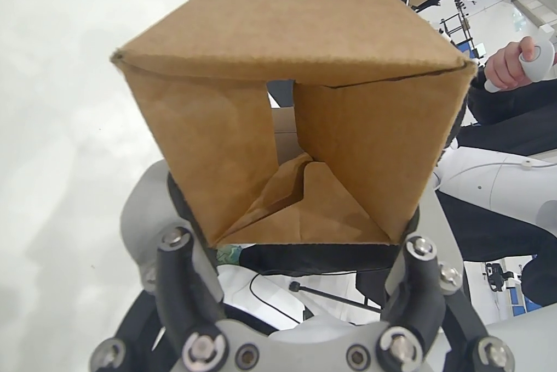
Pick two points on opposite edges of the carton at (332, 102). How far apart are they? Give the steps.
Actual size ≈ 8.0 cm
Opposite edges: (137, 104), (461, 101)
Apparent size = sqrt((461 - 137)^2 + (104 - 101)^2) = 324 px
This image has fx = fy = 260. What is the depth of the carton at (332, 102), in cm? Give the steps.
Depth = focal length * actual size / apparent size = 260 * 8.0 / 324 = 6.4 cm
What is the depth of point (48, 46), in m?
0.34
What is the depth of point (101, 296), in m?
0.32
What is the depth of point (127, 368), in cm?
6.2
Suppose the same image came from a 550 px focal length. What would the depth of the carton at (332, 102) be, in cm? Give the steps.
Depth = focal length * actual size / apparent size = 550 * 8.0 / 324 = 13.6 cm
